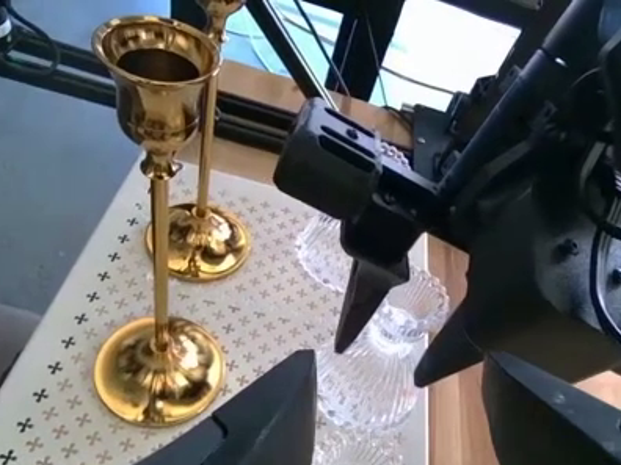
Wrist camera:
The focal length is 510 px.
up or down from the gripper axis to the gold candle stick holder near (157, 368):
Down.
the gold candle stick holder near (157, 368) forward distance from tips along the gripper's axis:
137 millimeters.
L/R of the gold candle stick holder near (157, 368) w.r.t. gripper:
Left.
